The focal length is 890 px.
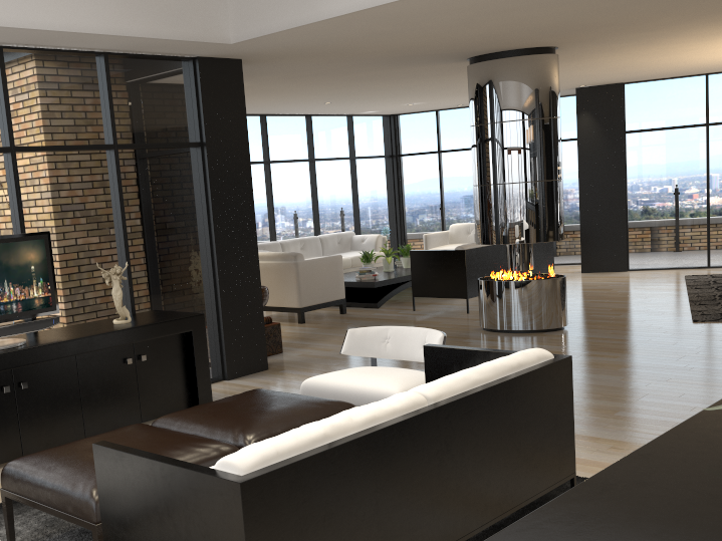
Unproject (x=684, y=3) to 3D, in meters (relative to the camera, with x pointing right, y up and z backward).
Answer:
(2.41, 1.99, -6.94)

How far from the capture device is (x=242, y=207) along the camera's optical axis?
7.71 metres

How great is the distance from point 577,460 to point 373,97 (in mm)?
8140

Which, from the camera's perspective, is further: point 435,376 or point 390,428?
point 435,376

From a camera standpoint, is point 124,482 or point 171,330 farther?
point 171,330

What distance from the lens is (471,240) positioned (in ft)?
46.1

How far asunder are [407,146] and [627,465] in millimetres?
14313

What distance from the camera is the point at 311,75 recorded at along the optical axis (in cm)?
927

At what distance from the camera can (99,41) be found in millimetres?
6277

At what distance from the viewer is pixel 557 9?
6695 mm

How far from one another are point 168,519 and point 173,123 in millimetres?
4935

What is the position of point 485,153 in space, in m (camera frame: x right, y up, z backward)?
(1.22, 1.15, -8.91)

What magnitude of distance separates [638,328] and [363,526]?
6.36 metres

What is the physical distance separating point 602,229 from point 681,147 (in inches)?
61.6

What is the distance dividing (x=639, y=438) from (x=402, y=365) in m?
2.79

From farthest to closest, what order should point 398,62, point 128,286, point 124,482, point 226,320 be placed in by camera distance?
point 398,62 → point 226,320 → point 128,286 → point 124,482

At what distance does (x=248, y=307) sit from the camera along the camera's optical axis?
7.77 m

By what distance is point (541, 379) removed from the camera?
3905 millimetres

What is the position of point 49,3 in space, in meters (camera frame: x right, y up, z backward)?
(-2.01, 1.72, -5.72)

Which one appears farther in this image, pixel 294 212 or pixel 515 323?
pixel 294 212

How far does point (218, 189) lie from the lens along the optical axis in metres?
7.50

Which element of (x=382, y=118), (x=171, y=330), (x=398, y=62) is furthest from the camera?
(x=382, y=118)

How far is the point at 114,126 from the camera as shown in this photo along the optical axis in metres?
6.78
